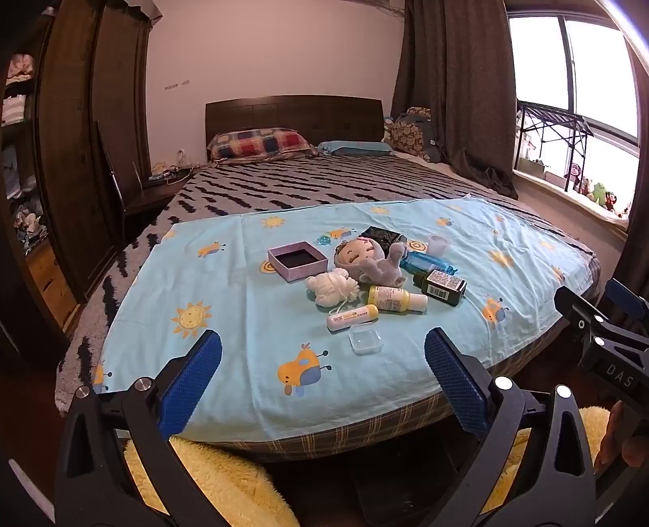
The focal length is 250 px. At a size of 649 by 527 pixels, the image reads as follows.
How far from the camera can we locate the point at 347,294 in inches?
13.21

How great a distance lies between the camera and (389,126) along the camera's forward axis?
188.1 cm

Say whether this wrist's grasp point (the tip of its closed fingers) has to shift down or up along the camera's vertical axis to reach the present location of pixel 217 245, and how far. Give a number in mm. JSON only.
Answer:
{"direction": "up", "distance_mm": 68}

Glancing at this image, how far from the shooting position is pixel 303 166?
1308 millimetres

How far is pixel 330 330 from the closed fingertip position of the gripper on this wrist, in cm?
17.7

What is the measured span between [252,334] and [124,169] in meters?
1.615

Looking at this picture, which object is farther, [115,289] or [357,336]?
[115,289]

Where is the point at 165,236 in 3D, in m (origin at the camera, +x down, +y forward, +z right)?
(-0.062, 0.533, -0.399)

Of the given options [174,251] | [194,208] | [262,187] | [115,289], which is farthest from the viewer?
[262,187]

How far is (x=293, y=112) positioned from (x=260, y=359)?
6.375 feet

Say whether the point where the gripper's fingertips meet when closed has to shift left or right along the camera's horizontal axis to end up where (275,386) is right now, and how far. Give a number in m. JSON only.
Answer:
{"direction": "left", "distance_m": 0.051}

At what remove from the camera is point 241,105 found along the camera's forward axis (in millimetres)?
1576

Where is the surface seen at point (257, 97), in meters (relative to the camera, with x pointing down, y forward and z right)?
(-1.289, 1.601, -0.526)

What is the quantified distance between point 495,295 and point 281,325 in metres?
0.335

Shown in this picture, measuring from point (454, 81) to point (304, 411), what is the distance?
1857 mm

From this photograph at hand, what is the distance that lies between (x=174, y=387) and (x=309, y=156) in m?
1.634

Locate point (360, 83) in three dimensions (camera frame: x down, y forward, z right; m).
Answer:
(-1.534, 1.744, 0.310)

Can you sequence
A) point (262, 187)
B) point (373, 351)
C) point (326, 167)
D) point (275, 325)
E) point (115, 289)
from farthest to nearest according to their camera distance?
1. point (326, 167)
2. point (262, 187)
3. point (115, 289)
4. point (275, 325)
5. point (373, 351)

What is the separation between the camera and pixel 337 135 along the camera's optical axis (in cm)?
188.0

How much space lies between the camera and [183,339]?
0.278 m

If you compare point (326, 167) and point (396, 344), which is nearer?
point (396, 344)

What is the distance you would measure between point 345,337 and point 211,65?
2.150 metres

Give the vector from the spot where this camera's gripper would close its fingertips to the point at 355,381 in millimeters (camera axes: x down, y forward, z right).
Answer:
(94, 115, 34)

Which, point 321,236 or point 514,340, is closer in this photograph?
point 514,340

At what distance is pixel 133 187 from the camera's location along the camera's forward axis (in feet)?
4.098

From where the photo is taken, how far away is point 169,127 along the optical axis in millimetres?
1507

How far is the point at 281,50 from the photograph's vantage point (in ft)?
4.738
